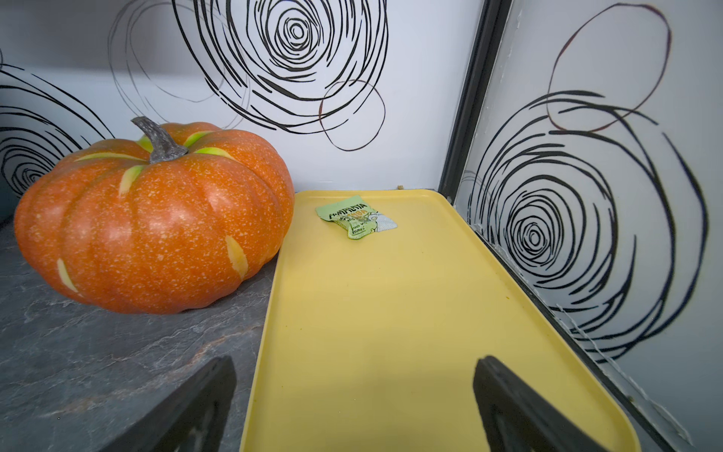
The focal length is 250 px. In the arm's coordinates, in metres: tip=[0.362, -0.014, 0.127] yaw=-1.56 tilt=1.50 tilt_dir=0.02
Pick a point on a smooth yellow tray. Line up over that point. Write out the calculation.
Smooth yellow tray: at (391, 312)
Spot straight below the gripper: below the image
Offset right in the image ≈ 0.037 m
Offset up in the image ≈ 0.123 m
Image right, in the arm's axes = (cos(yaw), sin(yaw)) = (cos(-1.56), sin(-1.56)) = (0.011, -1.000)
Image up, in the arm's axes = (-sin(yaw), cos(yaw)) = (1.000, 0.011)
Move = offset right × image right + offset up × image up = 0.037 × (0.011, -1.000) + 0.123 × (1.000, 0.011) = (0.123, -0.036) m
Target = tip + move = (0.362, -0.014) + (0.123, -0.036) = (0.485, -0.050) m
Length of the move = √(0.123² + (-0.036)²) = 0.128 m
Lined up before the move (within 0.02 m)? 0.128 ≥ 0.02, so no
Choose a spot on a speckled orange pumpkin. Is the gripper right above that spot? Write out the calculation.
Speckled orange pumpkin: at (156, 234)
Spot straight below the gripper: below the image
Offset right in the image ≈ -0.145 m
Offset up in the image ≈ 0.096 m
Image right, in the arm's axes = (cos(yaw), sin(yaw)) = (cos(-1.56), sin(-1.56)) = (0.011, -1.000)
Image up, in the arm's axes = (-sin(yaw), cos(yaw)) = (1.000, 0.011)
Move = offset right × image right + offset up × image up = -0.145 × (0.011, -1.000) + 0.096 × (1.000, 0.011) = (0.094, 0.146) m
Target = tip + move = (0.362, -0.014) + (0.094, 0.146) = (0.456, 0.132) m
Length of the move = √(0.094² + 0.146²) = 0.174 m
Lined up (within 0.02 m)? 0.174 ≥ 0.02, so no
